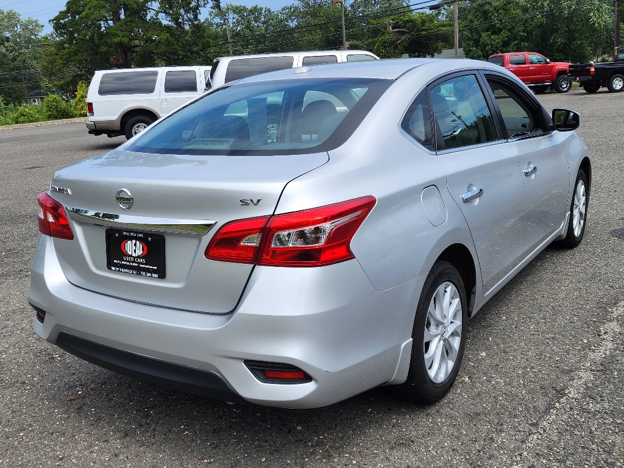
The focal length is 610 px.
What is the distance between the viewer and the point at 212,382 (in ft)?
7.62

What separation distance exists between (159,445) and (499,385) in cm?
167

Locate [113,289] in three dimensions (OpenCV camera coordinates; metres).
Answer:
(-0.83, 0.23, 2.56)

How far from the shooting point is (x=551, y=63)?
28625mm

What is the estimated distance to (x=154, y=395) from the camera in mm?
3145

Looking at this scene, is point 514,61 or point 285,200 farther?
point 514,61

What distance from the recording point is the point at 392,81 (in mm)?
3006

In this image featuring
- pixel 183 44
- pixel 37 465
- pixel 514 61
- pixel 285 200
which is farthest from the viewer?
pixel 183 44

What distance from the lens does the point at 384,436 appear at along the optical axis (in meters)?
2.70

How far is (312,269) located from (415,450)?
988 mm

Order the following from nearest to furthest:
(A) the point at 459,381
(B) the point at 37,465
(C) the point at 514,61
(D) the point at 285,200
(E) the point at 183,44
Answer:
(D) the point at 285,200 < (B) the point at 37,465 < (A) the point at 459,381 < (C) the point at 514,61 < (E) the point at 183,44

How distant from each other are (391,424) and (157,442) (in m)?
1.05

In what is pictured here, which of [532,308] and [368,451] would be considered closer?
[368,451]

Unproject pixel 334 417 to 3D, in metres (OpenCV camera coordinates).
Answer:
(0.11, 0.86, 2.88)

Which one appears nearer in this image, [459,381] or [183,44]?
[459,381]

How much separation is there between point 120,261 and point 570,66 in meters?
27.2

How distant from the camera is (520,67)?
28297 millimetres

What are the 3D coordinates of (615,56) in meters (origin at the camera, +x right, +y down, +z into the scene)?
(13.03, -7.61, 26.31)

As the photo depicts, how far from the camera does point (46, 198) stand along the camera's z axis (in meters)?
2.83

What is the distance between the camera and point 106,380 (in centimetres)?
333

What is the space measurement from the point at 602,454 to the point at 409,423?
80 cm

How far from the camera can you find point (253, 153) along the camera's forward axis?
2641 mm

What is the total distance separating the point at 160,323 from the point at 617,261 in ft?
12.8
